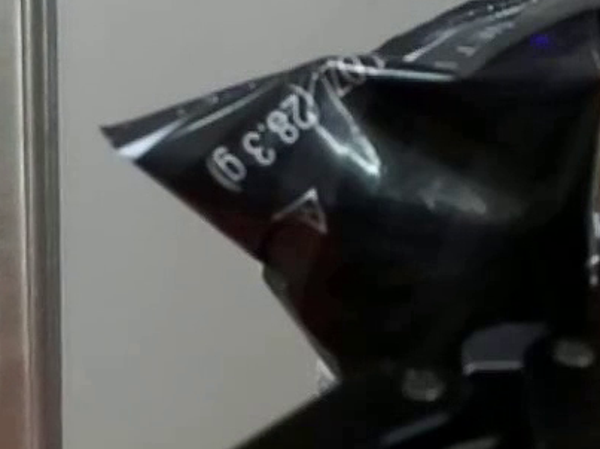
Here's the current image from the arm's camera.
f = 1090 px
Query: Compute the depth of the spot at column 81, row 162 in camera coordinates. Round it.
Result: 47 centimeters
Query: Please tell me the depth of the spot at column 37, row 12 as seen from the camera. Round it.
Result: 44 centimeters
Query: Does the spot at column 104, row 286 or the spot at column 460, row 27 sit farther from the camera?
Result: the spot at column 104, row 286
